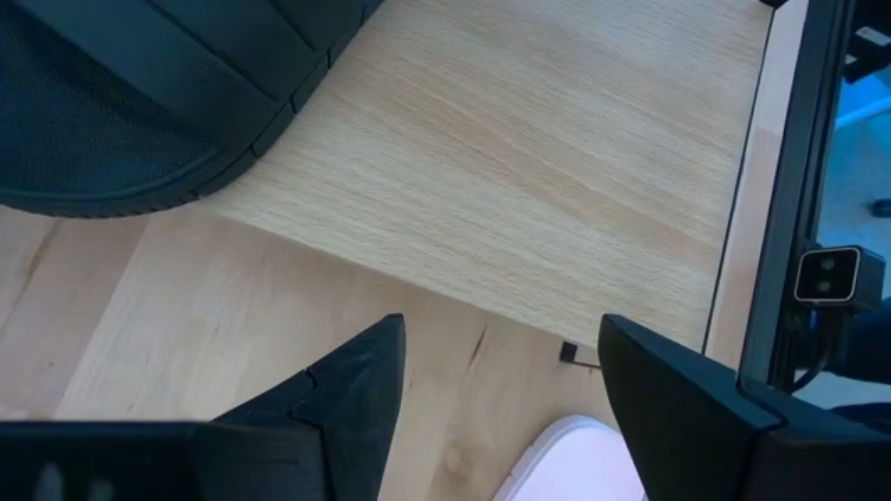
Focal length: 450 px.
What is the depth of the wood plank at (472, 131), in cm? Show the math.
True size ≈ 19.8 cm
Endpoints: (312, 98), (733, 185)
Apparent size = sqrt((733 - 312)^2 + (185 - 98)^2) = 430 px
Distance from the camera = focal length * true size / apparent size = 450 * 19.8 / 430 = 20.7 cm
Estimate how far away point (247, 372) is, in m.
0.296
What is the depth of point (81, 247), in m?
0.290
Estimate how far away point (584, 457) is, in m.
0.332
